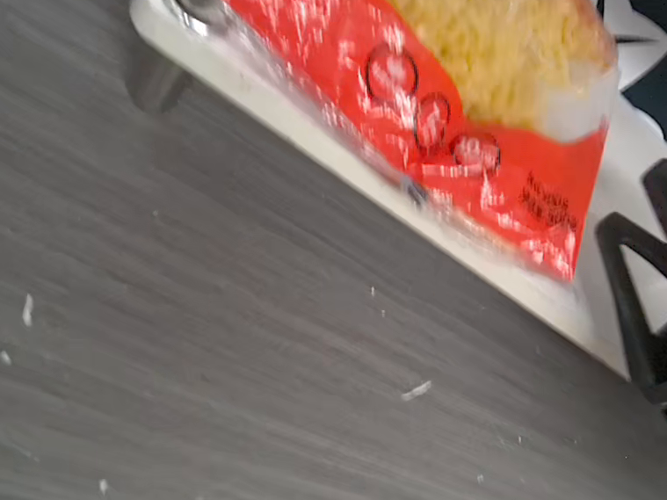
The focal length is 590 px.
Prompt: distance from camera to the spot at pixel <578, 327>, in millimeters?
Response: 309 mm

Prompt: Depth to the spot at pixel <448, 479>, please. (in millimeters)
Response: 303 mm

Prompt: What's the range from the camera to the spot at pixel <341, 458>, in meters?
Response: 0.28 m

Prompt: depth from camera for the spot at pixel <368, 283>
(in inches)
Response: 13 in

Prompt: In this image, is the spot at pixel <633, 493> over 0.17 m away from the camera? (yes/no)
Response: yes

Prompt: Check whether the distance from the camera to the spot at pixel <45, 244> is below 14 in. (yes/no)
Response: yes

